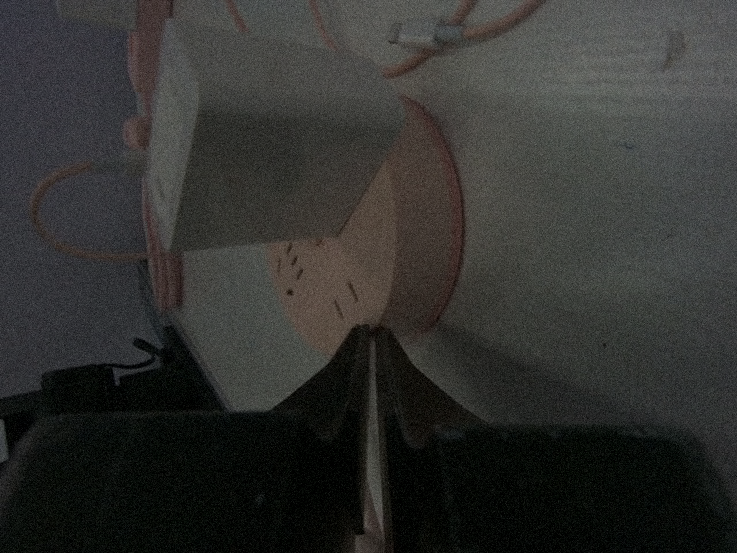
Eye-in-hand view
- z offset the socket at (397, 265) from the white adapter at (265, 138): 0.030 m
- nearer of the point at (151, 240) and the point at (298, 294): the point at (298, 294)
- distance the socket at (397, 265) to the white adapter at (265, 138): 0.052 m
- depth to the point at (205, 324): 0.427 m
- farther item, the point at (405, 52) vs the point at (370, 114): the point at (405, 52)
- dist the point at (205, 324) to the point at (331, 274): 0.304 m
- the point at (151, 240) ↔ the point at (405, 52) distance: 0.398 m
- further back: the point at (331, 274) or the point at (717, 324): the point at (331, 274)
